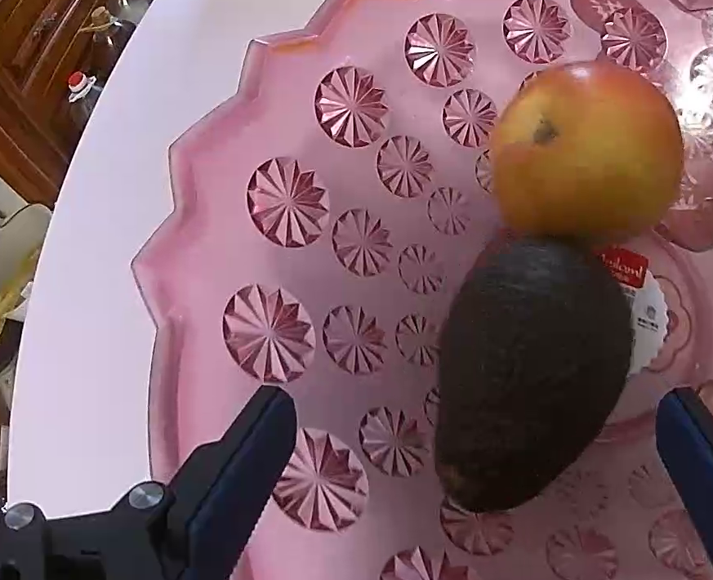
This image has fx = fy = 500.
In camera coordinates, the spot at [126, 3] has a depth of 109.8 centimetres.
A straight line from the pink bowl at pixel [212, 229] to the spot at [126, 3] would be 134.9 centimetres long.
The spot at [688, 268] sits 17.1 centimetres from the camera.
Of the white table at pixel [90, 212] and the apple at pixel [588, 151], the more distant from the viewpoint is the white table.
